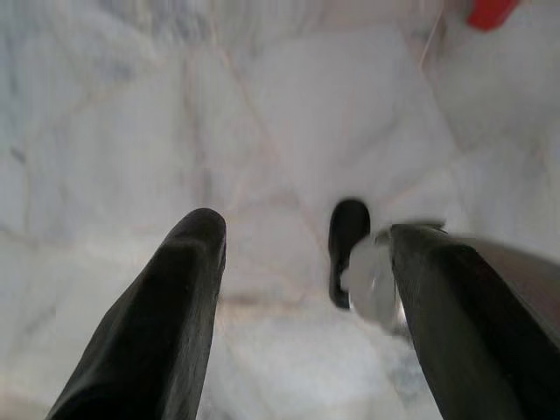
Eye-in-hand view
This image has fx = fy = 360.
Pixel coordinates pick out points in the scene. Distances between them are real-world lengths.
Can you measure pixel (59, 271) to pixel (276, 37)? ~59.2 cm
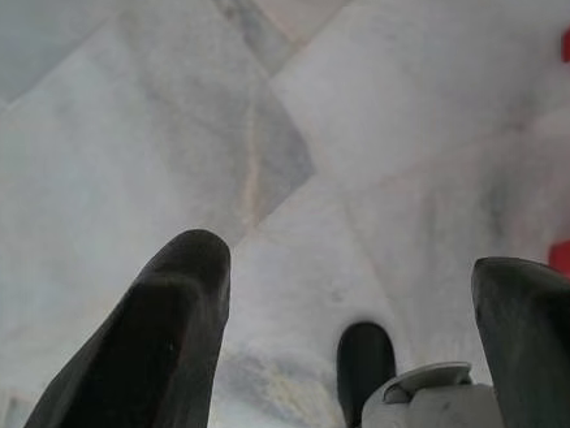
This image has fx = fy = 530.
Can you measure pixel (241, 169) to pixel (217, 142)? ~4.6 cm
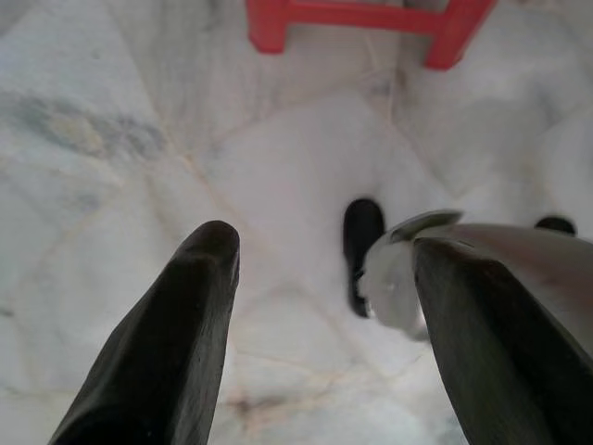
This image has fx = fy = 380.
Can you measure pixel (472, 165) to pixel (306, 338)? ~40.3 cm
